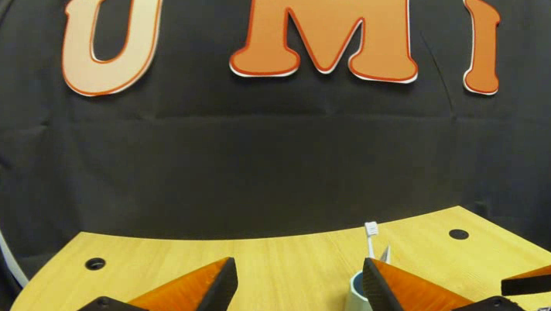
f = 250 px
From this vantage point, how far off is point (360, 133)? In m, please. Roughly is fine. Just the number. 0.49
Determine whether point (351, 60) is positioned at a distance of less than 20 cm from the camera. No
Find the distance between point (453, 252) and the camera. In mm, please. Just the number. 415
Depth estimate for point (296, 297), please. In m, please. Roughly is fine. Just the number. 0.36
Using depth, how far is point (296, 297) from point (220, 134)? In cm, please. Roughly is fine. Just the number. 36
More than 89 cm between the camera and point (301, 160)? No
